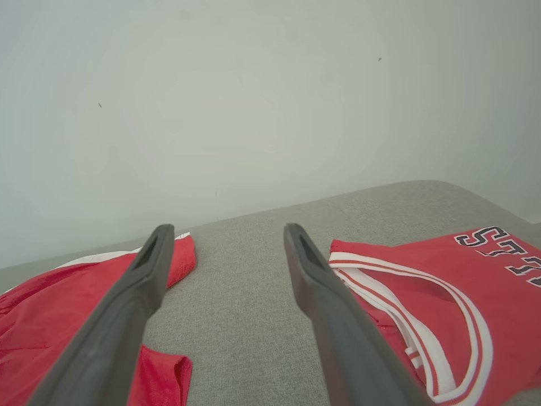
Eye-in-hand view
(1) How far away from the viewer does the red jersey near (469, 299) sit? Report lengths in inches.
Solution: Depth: 9.8 inches.
(2) Work out how far the shorts near (45, 315) is from the camera's viewpoint. Report lengths in inches.
Solution: The depth is 11.5 inches.
(3) How far off is the point at (271, 226) from whoever took this picture? Report lengths in inches.
Solution: About 17.2 inches.
